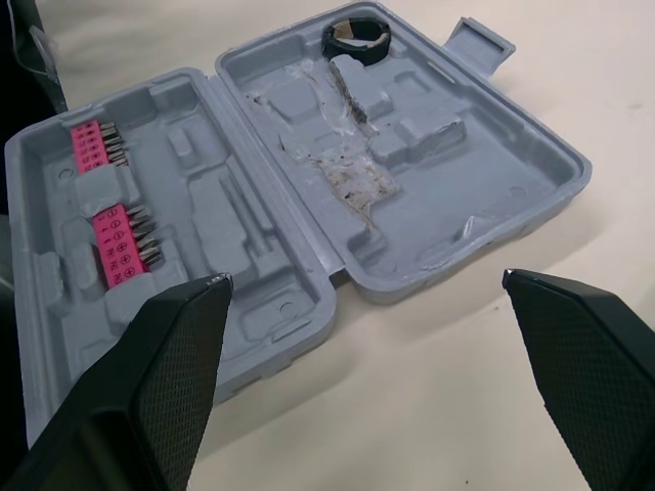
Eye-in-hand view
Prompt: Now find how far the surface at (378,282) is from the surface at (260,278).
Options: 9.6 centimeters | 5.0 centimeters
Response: 5.0 centimeters

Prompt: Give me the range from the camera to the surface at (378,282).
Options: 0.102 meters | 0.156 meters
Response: 0.156 meters

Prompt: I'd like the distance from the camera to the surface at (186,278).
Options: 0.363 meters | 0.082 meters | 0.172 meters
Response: 0.172 meters

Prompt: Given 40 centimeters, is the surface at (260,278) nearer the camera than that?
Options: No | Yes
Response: Yes

